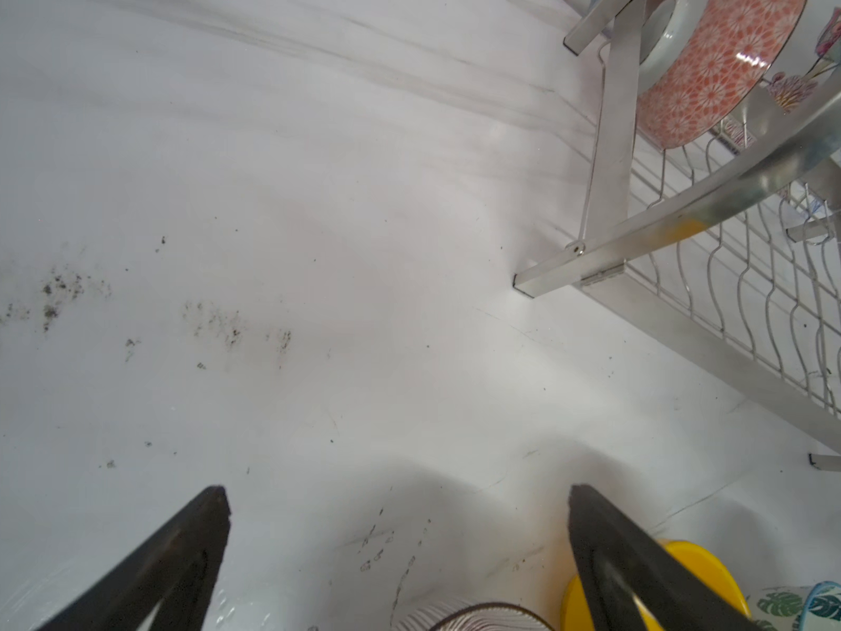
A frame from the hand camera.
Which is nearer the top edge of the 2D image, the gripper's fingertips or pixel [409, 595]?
the gripper's fingertips
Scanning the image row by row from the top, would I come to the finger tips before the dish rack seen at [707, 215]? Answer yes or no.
no
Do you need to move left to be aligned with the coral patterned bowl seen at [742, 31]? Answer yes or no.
no
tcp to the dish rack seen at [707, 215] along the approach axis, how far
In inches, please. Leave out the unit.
3.7
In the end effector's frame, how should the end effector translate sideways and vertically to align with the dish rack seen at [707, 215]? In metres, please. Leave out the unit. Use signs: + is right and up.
[+0.137, +0.051]
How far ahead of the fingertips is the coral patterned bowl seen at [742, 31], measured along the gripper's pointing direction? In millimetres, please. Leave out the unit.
207
